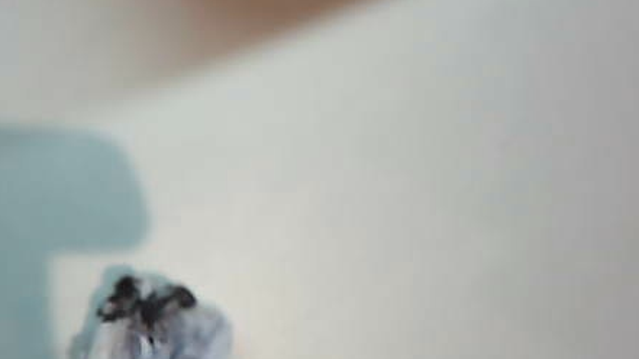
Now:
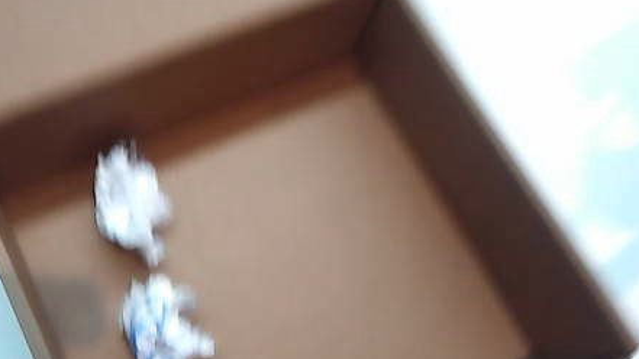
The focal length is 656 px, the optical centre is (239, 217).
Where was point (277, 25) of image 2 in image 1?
out of view
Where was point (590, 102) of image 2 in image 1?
out of view
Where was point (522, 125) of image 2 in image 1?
out of view
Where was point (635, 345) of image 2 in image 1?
out of view
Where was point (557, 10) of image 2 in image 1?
out of view
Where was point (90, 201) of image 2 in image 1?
out of view
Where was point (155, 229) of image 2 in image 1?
out of view
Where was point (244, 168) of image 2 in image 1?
out of view
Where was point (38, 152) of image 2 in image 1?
out of view
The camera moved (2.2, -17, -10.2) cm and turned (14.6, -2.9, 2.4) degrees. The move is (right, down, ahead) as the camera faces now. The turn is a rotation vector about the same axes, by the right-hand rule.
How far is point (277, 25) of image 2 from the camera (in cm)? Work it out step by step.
In image 1: out of view, so can't triangulate
Estimated depth ≈ 29.4 cm
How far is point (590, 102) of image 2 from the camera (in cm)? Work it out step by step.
In image 1: out of view, so can't triangulate
Estimated depth ≈ 37.1 cm
